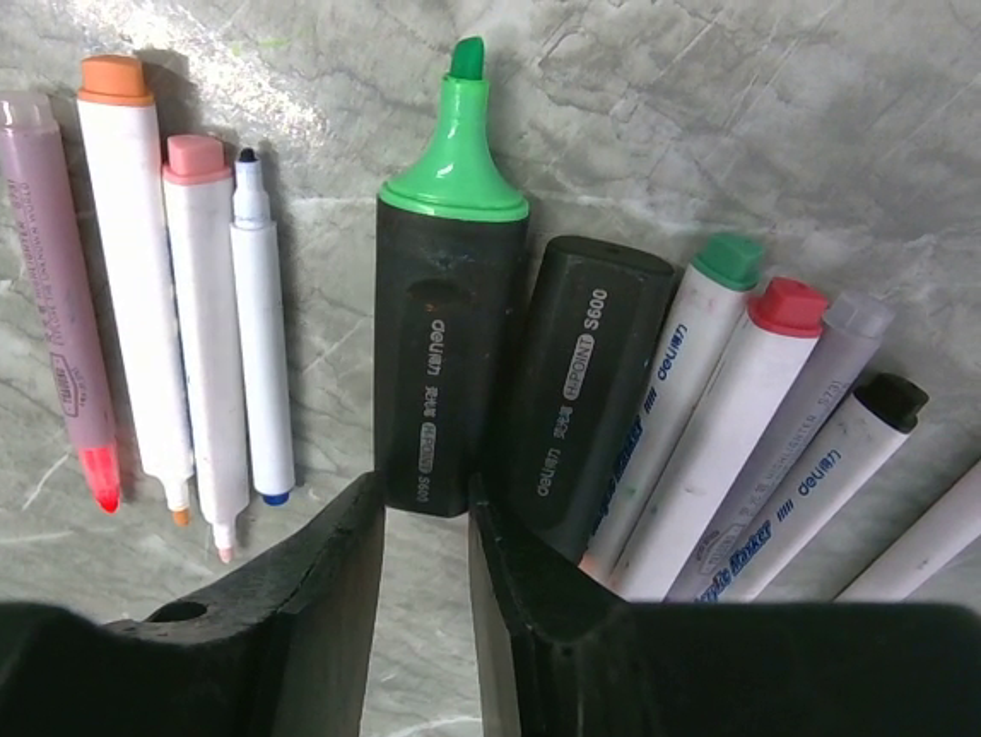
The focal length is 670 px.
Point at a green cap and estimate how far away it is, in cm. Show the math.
Position in the image: (728, 260)
Endpoints: (703, 245), (760, 273)
Span in the image = sqrt((760 - 703)^2 + (273 - 245)^2) = 64 px
True span ≈ 1.1 cm
Distance from the camera = focal length * true span / span in the image = 670 * 1.1 / 64 = 11.5 cm
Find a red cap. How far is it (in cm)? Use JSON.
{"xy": [788, 306], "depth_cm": 11.3}
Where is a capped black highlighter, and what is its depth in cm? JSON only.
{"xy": [580, 394], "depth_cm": 13.3}
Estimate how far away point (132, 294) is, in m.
0.138
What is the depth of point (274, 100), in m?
0.124
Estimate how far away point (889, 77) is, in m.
0.108
